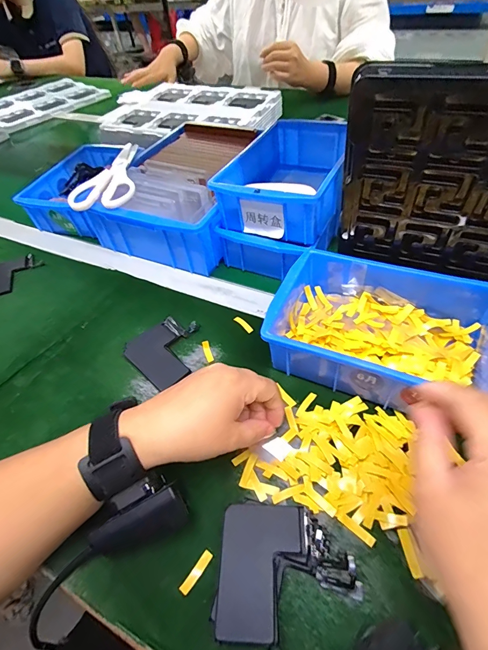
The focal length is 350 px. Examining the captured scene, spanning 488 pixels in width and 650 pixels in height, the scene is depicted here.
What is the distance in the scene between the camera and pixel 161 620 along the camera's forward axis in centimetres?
23.6

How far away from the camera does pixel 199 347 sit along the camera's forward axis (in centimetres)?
39.3

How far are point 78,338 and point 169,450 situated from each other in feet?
0.79

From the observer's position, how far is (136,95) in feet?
3.42

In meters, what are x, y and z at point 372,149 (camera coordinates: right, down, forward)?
(0.102, -0.140, 0.278)

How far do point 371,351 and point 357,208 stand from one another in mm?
136

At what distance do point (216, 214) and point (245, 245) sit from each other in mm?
52

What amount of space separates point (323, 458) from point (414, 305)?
189mm

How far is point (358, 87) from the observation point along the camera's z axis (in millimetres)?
242

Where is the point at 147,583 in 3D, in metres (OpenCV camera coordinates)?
(-0.069, 0.186, 0.251)

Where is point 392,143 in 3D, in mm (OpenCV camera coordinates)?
(114, -139, 268)

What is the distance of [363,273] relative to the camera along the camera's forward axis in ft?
1.22

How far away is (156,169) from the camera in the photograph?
0.52 m

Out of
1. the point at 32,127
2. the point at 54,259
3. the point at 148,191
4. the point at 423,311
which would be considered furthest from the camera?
the point at 32,127

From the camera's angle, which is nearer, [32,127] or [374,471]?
[374,471]

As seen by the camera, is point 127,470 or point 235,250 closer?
point 127,470

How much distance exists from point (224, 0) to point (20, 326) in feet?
3.54

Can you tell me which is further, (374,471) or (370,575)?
(374,471)

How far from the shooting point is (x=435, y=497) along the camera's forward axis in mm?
171

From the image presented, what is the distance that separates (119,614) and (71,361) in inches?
9.73

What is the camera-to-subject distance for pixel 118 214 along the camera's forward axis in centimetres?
45.1

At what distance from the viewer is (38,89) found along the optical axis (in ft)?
3.90

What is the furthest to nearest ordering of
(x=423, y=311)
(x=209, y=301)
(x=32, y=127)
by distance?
(x=32, y=127) > (x=209, y=301) > (x=423, y=311)
